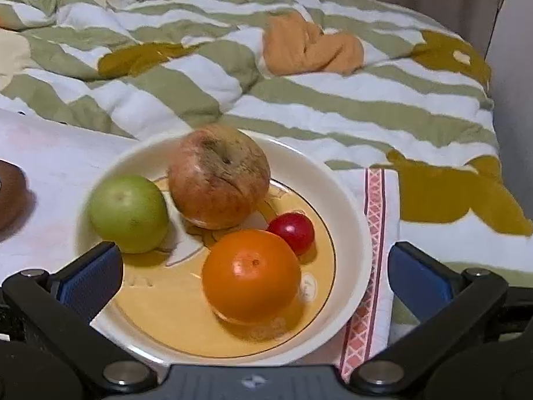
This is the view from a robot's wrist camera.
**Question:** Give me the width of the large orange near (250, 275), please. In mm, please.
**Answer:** Probably around 57 mm.

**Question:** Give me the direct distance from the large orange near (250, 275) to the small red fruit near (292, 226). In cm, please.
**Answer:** Looks like 6 cm.

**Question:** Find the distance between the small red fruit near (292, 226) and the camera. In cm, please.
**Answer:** Roughly 29 cm.

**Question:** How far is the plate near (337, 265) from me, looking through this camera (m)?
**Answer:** It's 0.29 m away.

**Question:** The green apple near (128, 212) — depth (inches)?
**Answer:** I'd estimate 10 in.

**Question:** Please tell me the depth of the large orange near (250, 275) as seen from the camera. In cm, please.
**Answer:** Close to 23 cm.

